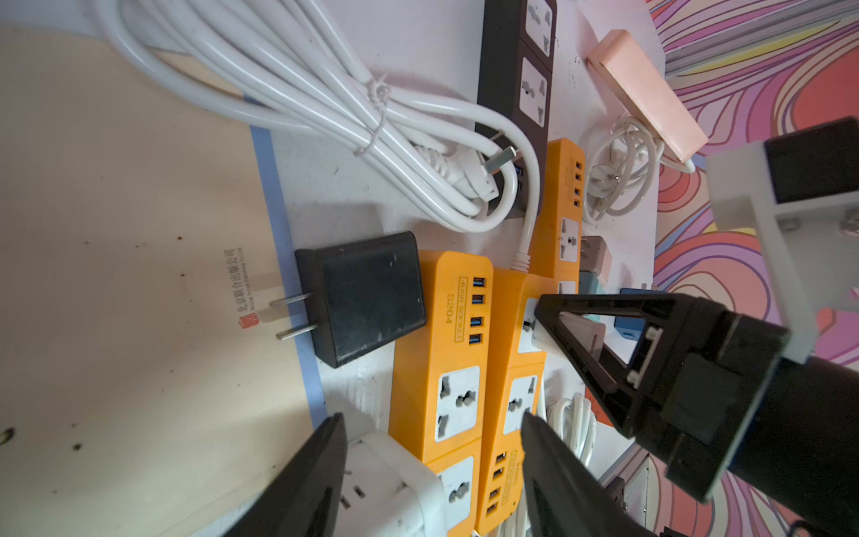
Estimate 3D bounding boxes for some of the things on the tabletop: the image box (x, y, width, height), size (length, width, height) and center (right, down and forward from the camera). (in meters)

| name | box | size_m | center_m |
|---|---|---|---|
| black power adapter | [279, 232, 147, 136] | [0.059, 0.046, 0.025] | [-0.036, 0.011, 0.141] |

